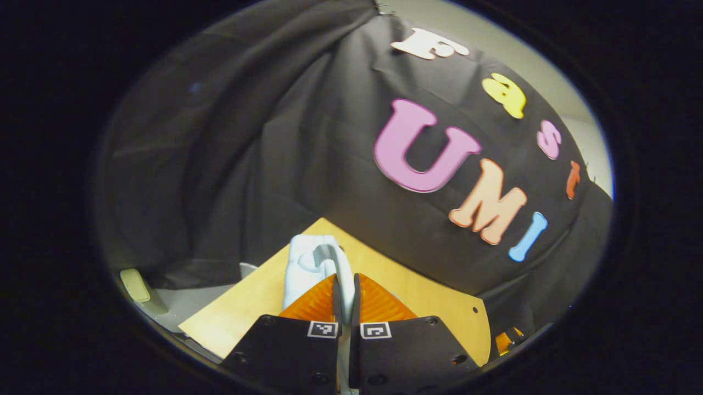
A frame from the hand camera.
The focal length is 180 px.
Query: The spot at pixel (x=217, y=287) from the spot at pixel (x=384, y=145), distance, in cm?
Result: roughly 116.6 cm
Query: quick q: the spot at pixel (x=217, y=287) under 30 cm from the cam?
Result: no
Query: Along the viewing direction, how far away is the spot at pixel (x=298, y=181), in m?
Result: roughly 0.693 m
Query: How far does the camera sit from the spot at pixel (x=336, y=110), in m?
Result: roughly 0.547 m
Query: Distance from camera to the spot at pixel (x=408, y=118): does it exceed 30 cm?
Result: yes
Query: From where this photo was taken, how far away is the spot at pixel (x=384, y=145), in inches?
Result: roughly 21.9 in
